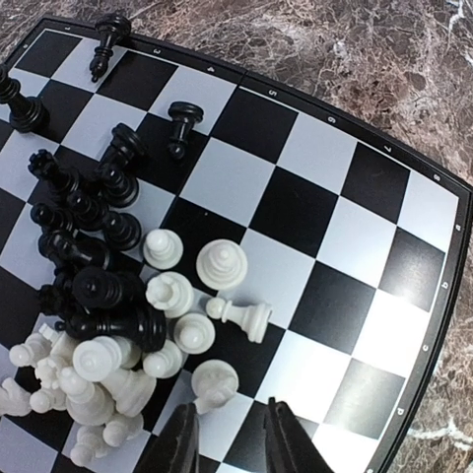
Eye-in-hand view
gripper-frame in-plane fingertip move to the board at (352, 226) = Right: 5.4cm; up: 3.4cm.
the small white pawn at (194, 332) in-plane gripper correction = Left: 1.4cm; up: 0.5cm.
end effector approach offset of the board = 7.0cm.
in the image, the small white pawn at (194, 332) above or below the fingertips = Above.
